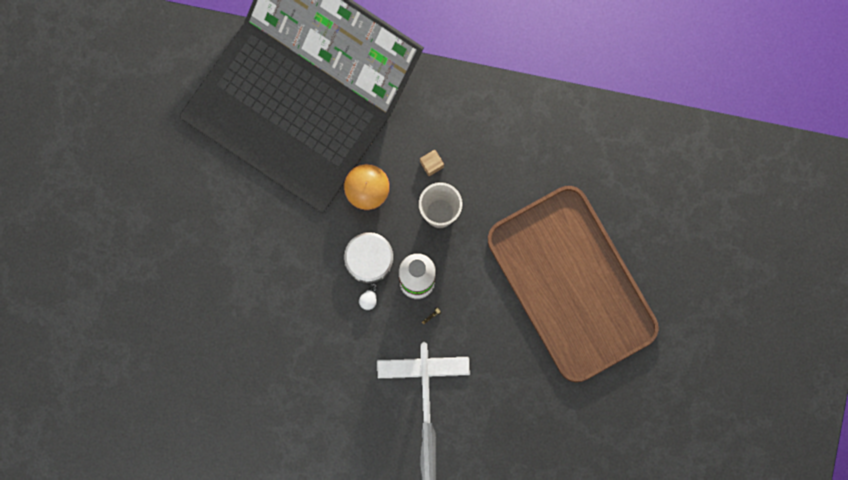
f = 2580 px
Depth comparison of the surface at 812,10 and the bottle at pixel 417,276: the farther is the surface at 812,10.
The cup at pixel 440,204 lies at roughly 4.6 metres from the camera.
Relative to the camera, the can at pixel 368,258 sits at a depth of 4.5 metres.
From where the picture was taken, the surface at 246,251 is about 4.6 metres away.
Straight-line distance, the surface at 812,10 to the block at pixel 431,163: 1.3 metres.
The z-distance from the camera to the block at pixel 431,163 is 4.5 metres.
